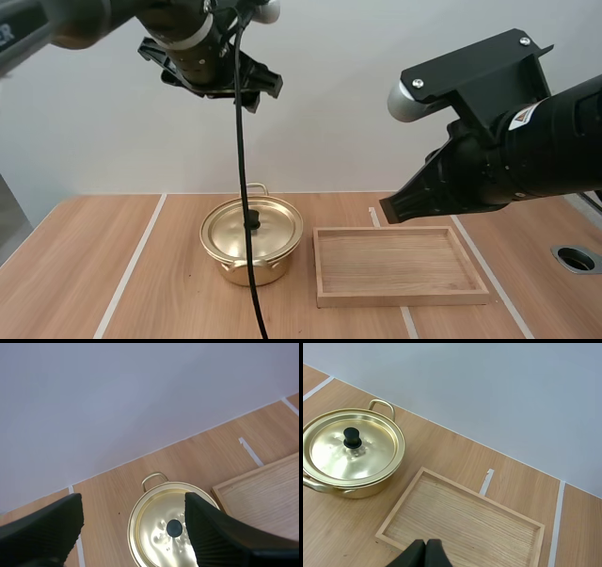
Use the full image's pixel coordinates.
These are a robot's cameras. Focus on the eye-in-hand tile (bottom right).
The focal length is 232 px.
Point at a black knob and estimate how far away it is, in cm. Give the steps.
Pixel: (352, 437)
Endpoints: (352, 427), (352, 448)
Span in pixels = 448 − 427 = 21 px
True span ≈ 3.4 cm
Depth = focal length × true span ÷ span in pixels = 232 × 3.4 ÷ 21 = 37.6 cm
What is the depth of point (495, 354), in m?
0.372
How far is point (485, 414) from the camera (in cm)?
47.4
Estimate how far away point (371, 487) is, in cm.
37.9
